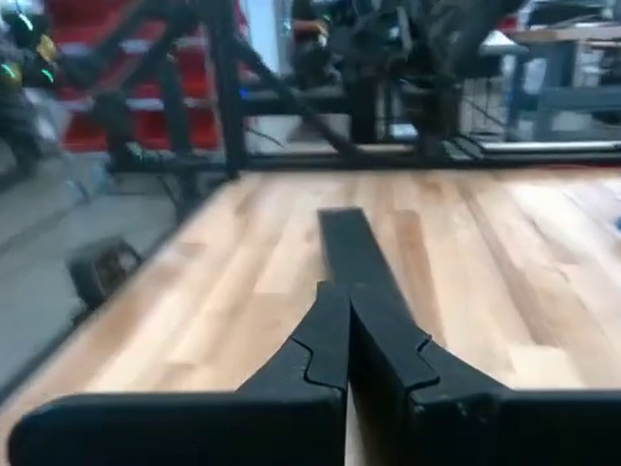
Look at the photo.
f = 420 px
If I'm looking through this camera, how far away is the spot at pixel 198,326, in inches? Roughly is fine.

It's 14 in away.

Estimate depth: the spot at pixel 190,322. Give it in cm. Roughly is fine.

Maybe 37 cm.

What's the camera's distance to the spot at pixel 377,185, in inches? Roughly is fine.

27 in or so.

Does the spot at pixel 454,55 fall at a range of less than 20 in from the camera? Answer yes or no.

No

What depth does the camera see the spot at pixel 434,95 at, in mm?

Estimated at 686 mm.

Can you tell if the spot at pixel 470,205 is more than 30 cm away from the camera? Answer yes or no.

Yes

